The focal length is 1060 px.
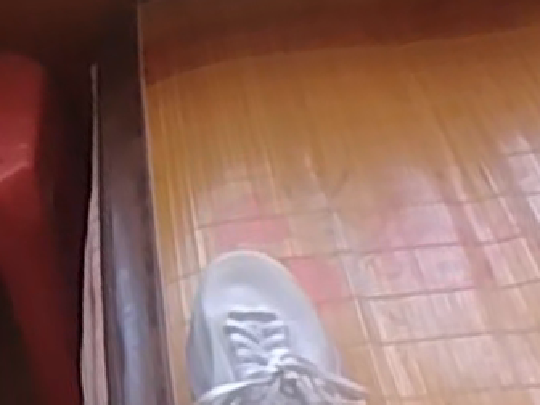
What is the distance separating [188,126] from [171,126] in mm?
20

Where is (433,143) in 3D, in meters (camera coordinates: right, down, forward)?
(0.151, -0.055, 1.008)

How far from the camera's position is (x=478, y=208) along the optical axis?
93.2 cm

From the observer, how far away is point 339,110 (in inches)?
41.14

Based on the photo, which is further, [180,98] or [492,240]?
[180,98]

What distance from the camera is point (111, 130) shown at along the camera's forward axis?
1089 mm

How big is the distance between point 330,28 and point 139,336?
0.475 m

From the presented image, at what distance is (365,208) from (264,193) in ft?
0.293

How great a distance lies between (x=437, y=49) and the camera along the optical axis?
1.132 m

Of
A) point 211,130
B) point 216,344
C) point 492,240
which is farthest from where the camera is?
point 211,130

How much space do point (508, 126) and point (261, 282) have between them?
374 millimetres

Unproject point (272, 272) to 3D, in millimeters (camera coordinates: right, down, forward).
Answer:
(1, 51, 784)

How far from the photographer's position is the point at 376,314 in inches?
32.44

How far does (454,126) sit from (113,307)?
0.376 meters

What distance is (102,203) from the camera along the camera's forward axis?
100.6 centimetres

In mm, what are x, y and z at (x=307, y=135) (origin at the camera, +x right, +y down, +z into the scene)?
(35, -63, 1010)

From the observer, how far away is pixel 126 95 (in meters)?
1.145

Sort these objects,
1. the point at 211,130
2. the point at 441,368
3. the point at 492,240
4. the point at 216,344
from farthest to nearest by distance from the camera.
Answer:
the point at 211,130 → the point at 492,240 → the point at 441,368 → the point at 216,344

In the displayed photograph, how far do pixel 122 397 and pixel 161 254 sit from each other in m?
0.150

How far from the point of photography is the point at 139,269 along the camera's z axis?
903 millimetres

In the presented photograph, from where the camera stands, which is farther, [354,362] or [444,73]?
[444,73]

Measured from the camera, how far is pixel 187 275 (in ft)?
2.862
